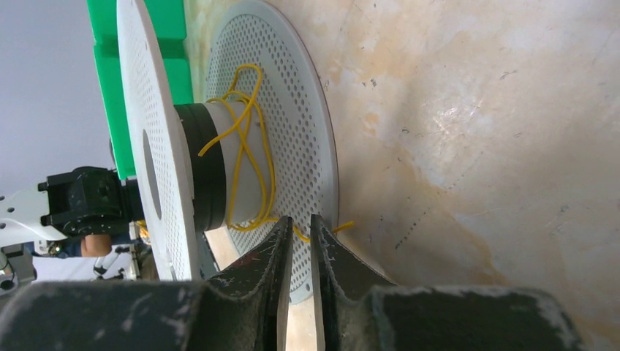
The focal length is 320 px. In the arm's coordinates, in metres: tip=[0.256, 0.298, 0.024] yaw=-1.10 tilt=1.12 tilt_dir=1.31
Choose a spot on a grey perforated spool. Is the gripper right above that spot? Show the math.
Grey perforated spool: at (256, 39)
Where the gripper would land: (301, 221)
Gap right in the image ≈ -0.062 m
Gap up in the image ≈ 0.091 m
Image right, in the arm's axes = (cos(yaw), sin(yaw)) = (cos(-1.10), sin(-1.10)) = (0.454, -0.891)
Image up, in the arm's axes = (-sin(yaw), cos(yaw)) = (0.891, 0.454)
Move = gap right · image right + gap up · image up = -0.062 · (0.454, -0.891) + 0.091 · (0.891, 0.454) = (0.053, 0.097) m
New position = tip + move = (0.256, 0.298) + (0.053, 0.097) = (0.309, 0.395) m
Distance to move = √(0.053² + 0.097²) = 0.111 m
Lined up (within 0.02 m)? 0.111 ≥ 0.02, so no
